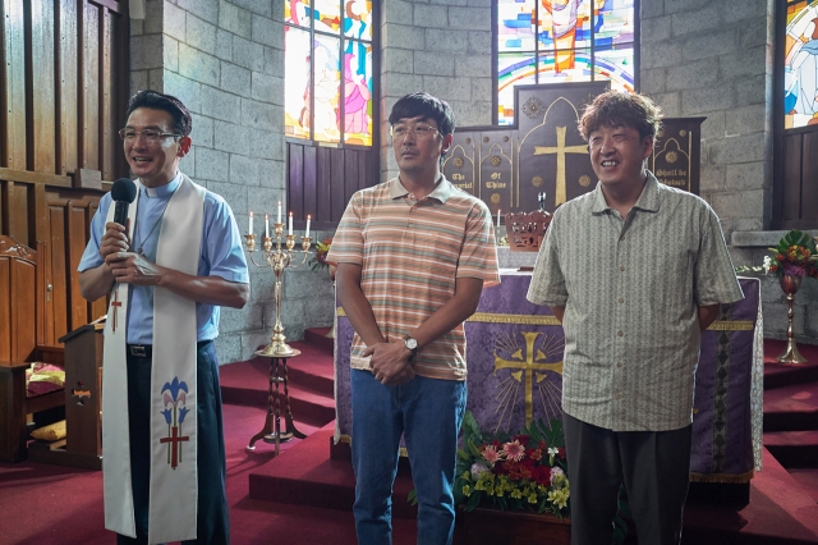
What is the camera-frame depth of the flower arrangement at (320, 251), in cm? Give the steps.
Edges: (323, 239), (319, 268)
Physical size across the line of sight ≈ 28.9 cm
Size in the image = √((323 - 319)² + (268 - 239)²) = 29 px
Focal length ≈ 650 px
Distance from the camera = focal length · physical size / size in the image = 650 · 28.9 / 29 = 647.8 cm
